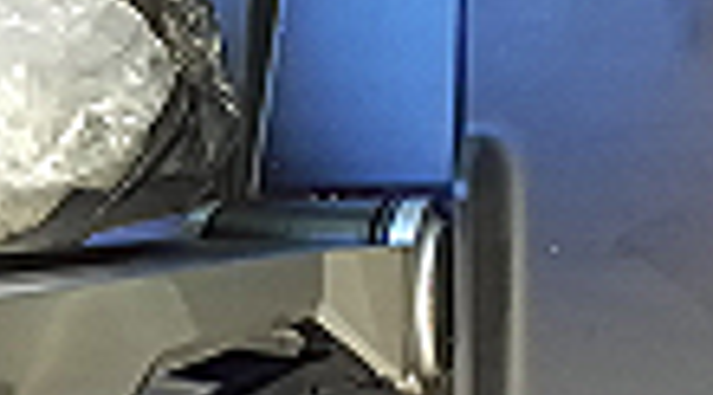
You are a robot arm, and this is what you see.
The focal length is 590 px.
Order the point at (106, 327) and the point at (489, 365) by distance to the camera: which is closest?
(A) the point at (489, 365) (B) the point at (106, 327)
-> (B) the point at (106, 327)
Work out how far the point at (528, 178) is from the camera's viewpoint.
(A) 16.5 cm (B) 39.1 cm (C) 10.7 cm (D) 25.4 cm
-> (B) 39.1 cm
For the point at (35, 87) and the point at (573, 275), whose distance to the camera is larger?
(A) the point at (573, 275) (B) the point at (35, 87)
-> (A) the point at (573, 275)
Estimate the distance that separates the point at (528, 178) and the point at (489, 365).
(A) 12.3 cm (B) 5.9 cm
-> (A) 12.3 cm
